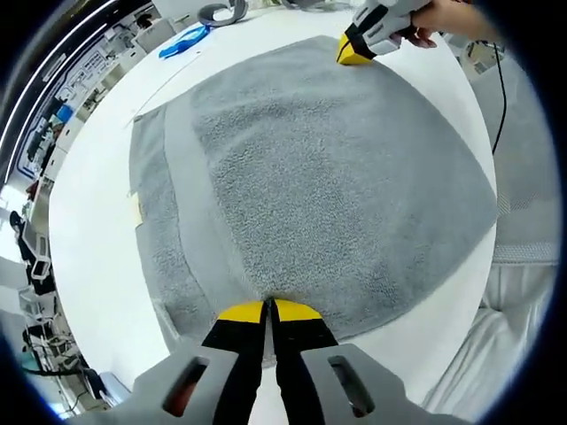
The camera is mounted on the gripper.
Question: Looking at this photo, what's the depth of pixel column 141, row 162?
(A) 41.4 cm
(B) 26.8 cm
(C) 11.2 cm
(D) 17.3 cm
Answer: D

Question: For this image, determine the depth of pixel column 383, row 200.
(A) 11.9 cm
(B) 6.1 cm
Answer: A

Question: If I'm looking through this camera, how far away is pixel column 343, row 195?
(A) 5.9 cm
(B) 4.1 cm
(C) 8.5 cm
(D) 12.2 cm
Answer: D

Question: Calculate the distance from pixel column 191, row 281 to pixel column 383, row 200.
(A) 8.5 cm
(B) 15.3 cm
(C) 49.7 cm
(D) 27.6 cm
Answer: B

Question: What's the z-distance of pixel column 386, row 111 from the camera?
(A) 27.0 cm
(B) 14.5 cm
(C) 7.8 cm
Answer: B

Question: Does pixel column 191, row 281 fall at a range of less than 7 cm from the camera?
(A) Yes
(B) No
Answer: B

